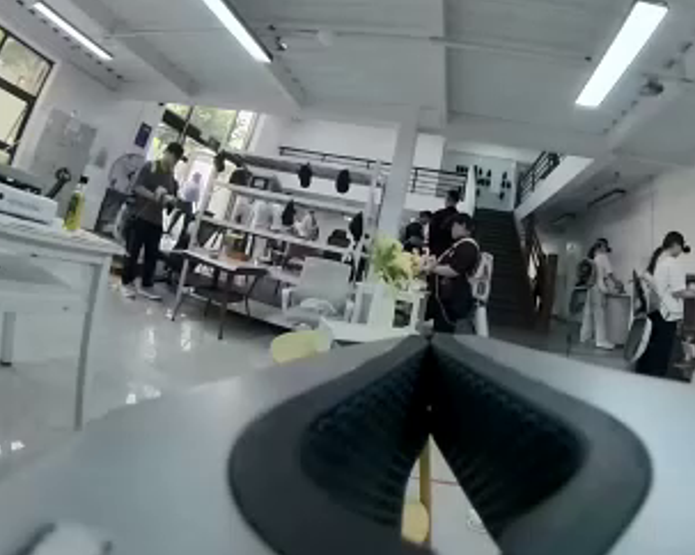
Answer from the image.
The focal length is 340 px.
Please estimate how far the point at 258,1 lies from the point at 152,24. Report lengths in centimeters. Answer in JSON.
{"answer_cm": 176.6}
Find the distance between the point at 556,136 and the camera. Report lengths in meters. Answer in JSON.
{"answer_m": 3.532}
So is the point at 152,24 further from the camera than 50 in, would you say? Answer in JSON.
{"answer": true}
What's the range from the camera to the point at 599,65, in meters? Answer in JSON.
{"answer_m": 1.647}
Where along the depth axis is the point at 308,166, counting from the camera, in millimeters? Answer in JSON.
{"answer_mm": 3775}
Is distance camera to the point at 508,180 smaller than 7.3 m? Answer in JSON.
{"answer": true}
